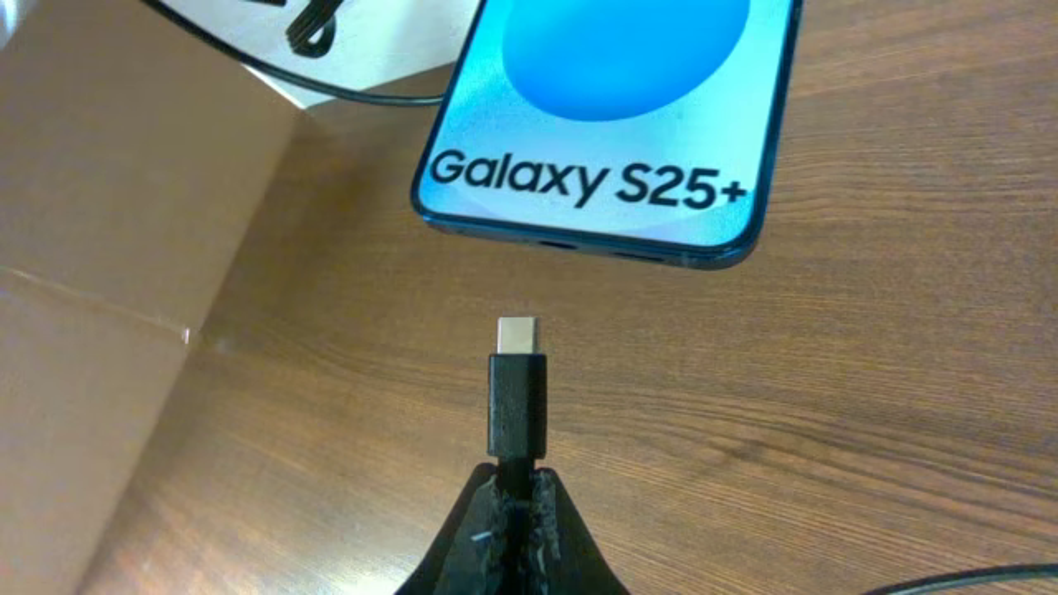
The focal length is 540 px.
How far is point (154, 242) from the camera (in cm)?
75.0
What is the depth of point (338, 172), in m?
0.761
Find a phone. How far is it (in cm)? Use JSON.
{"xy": [604, 142], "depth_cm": 11.1}
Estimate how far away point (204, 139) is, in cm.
79.5
